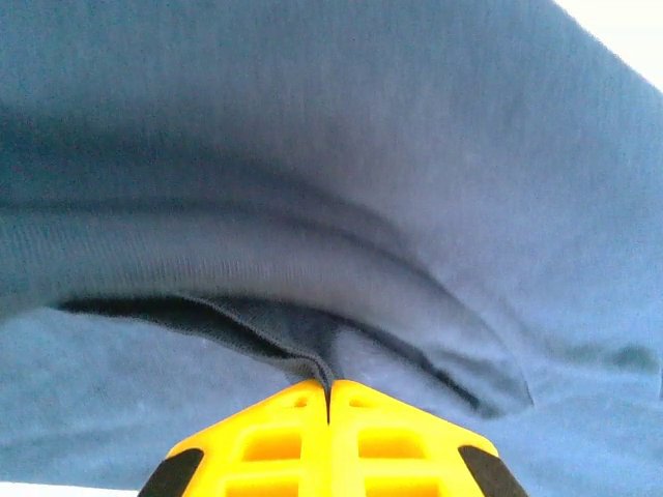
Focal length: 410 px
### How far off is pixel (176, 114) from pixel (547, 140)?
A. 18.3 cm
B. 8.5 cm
B

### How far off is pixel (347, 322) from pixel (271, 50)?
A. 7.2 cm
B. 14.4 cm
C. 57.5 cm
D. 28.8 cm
A

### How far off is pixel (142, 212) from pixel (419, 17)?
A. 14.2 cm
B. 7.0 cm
B

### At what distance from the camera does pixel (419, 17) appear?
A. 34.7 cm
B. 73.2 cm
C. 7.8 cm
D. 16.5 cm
C

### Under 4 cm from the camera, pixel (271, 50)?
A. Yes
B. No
B

